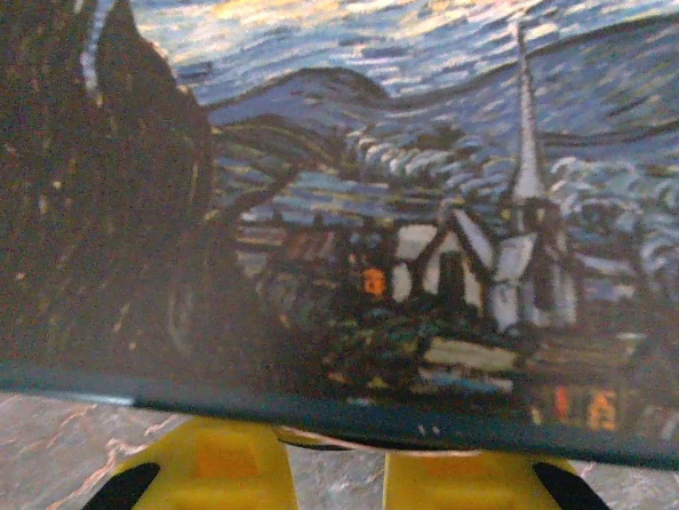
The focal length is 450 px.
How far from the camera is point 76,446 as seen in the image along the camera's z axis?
0.137m

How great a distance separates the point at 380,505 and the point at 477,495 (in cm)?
1.3

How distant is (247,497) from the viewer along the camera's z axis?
0.191 feet

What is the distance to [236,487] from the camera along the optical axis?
59mm

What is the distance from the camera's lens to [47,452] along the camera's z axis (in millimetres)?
138

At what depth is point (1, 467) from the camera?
0.139 metres

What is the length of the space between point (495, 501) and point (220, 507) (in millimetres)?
35

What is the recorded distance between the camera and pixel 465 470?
6.3 cm

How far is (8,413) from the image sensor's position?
141 millimetres

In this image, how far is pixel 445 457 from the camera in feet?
0.220

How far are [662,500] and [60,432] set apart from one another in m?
0.173

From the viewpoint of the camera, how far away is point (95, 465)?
0.445 ft

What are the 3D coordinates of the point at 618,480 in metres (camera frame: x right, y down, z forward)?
(0.075, 0.060, 0.119)

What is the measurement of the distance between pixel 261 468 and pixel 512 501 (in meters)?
0.034

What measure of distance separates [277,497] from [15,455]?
0.126 m

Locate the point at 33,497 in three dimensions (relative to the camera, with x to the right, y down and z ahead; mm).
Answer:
(-93, 73, 137)

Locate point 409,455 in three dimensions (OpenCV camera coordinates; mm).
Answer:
(11, 31, 70)
